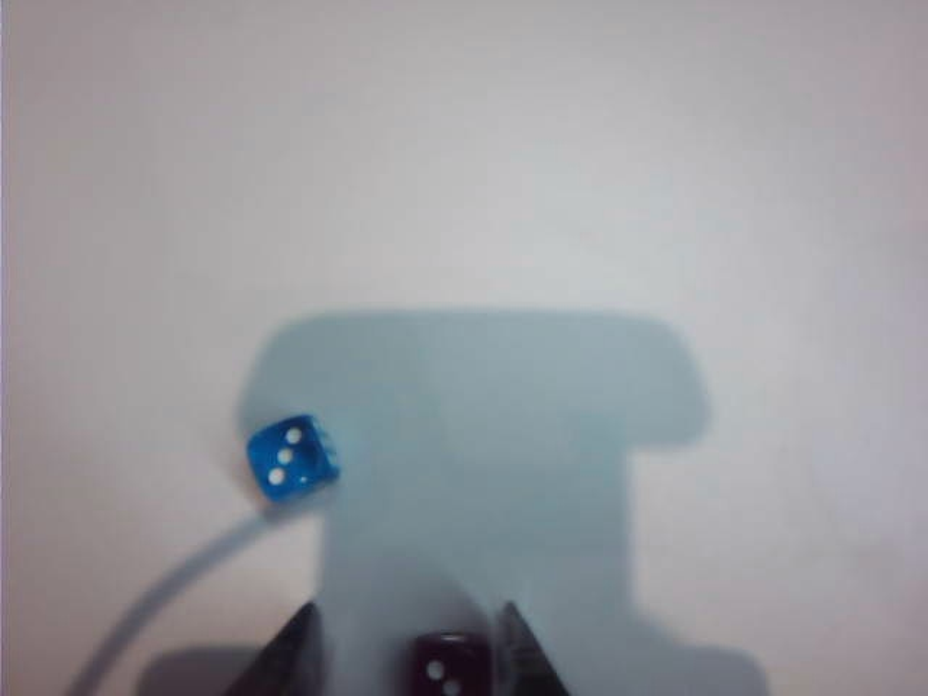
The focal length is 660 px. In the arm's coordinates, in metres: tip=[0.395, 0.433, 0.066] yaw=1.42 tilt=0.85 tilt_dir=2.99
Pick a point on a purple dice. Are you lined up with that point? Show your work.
Purple dice: pixel (445, 663)
Where the gripper would land if lowered straight down: (421, 594)
Offset right in the picture ≈ 0.005 m
Offset up in the picture ≈ -0.009 m
Picture right, in the arm's axes = (cos(yaw), sin(yaw)) = (cos(1.42), sin(1.42)) = (0.150, 0.989)
Picture up, in the arm's axes = (-sin(yaw), cos(yaw)) = (-0.989, 0.150)
Move = offset right × picture right + offset up × picture up = 0.005 × (0.150, 0.989) + (-0.009) × (-0.989, 0.150) = (0.010, 0.004) m
Target = tip + move = (0.395, 0.433) + (0.010, 0.004) = (0.405, 0.437) m
Length of the move = √(0.010² + 0.004²) = 0.011 m
Lined up (within 0.02 m)? 0.011 < 0.02, so yes
